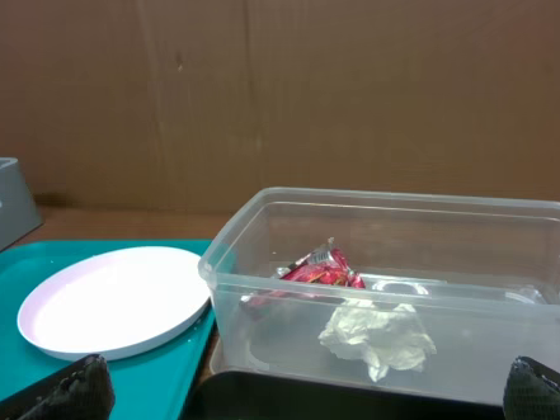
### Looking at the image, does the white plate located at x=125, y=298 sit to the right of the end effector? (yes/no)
no

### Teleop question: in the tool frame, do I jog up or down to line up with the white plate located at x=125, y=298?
Move the gripper down.

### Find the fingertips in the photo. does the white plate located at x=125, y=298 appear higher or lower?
The white plate located at x=125, y=298 is higher in the photo.

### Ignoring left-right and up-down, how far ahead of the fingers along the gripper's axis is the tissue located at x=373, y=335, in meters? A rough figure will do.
Approx. 0.17 m.

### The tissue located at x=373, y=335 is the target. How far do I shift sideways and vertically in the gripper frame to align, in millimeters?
Go 48 mm to the right and 123 mm down.

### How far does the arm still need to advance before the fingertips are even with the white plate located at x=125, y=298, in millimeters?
290 mm in the pointing direction.

